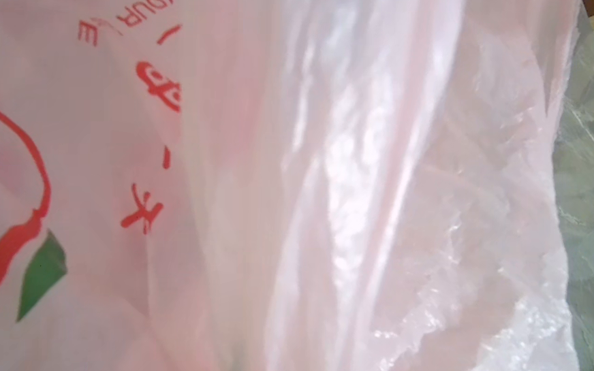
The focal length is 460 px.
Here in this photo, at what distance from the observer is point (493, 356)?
0.422 feet

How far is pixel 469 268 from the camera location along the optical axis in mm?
135

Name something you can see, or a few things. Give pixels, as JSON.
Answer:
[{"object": "pink plastic bag", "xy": [341, 213]}]

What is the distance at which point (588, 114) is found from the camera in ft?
1.48

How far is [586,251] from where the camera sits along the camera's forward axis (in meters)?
0.36

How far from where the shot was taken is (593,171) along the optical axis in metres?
0.42

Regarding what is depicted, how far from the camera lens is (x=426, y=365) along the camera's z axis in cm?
12.3

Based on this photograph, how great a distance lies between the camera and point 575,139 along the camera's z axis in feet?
1.36

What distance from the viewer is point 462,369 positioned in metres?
0.12
